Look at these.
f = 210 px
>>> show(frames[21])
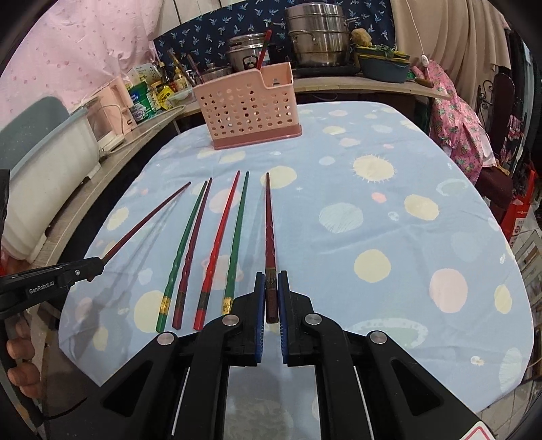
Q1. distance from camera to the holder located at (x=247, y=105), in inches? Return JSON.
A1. {"value_in": 13.2}

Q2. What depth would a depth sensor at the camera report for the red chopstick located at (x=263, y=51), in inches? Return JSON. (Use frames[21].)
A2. {"value_in": 10.3}

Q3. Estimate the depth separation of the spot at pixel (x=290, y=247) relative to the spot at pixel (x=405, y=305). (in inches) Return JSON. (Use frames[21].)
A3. {"value_in": 2.7}

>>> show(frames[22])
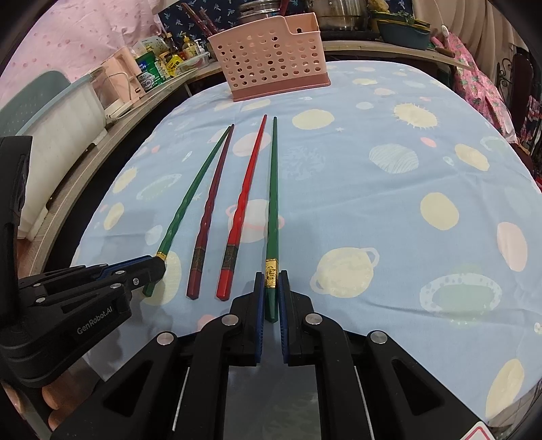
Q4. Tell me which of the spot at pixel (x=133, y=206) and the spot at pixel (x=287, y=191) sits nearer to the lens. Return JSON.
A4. {"value": "spot at pixel (x=287, y=191)"}

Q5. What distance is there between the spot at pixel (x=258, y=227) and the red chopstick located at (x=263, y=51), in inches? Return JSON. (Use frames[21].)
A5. {"value_in": 11.8}

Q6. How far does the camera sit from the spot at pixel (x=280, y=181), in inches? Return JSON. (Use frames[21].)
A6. {"value_in": 11.3}

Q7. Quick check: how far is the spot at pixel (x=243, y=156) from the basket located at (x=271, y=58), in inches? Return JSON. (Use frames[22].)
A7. {"value_in": 8.3}

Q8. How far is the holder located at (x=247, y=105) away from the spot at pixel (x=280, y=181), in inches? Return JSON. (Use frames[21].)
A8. {"value_in": 6.9}

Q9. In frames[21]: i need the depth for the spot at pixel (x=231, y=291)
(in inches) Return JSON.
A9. {"value_in": 7.4}

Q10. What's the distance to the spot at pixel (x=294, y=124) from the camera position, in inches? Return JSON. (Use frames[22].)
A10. {"value_in": 9.1}

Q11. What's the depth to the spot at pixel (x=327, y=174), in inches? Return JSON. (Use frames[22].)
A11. {"value_in": 6.8}

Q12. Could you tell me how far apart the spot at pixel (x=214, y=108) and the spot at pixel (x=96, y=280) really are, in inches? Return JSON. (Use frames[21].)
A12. {"value_in": 14.5}

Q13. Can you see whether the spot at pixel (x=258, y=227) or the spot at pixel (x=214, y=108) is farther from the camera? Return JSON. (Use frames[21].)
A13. {"value": "spot at pixel (x=214, y=108)"}

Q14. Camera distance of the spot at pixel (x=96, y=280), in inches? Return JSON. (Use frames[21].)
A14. {"value_in": 9.3}

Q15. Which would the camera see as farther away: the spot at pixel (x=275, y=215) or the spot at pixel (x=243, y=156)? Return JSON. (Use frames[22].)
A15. {"value": "spot at pixel (x=243, y=156)"}

